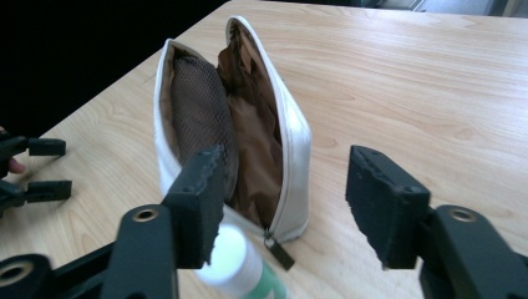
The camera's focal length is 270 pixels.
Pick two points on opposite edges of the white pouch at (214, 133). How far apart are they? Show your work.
Actual span ≈ 9.0 cm
Opposite edges: (156, 136), (309, 129)
Apparent span = √((309 − 156)² + (136 − 129)²) = 153 px
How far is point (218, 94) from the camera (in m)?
0.266
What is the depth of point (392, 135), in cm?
24.9
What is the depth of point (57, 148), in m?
0.371
